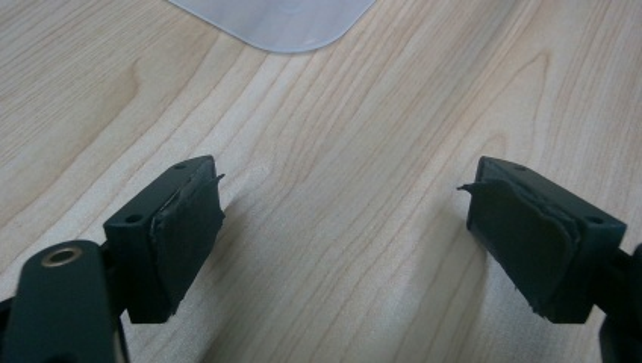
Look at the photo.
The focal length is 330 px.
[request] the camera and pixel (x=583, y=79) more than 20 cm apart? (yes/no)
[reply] No
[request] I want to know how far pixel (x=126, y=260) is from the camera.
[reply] Approximately 6.2 cm.
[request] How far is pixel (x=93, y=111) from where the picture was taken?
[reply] Depth: 11.9 cm.
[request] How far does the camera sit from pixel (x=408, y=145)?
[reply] I'd say 11.3 cm.
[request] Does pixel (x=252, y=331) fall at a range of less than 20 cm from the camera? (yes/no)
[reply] Yes
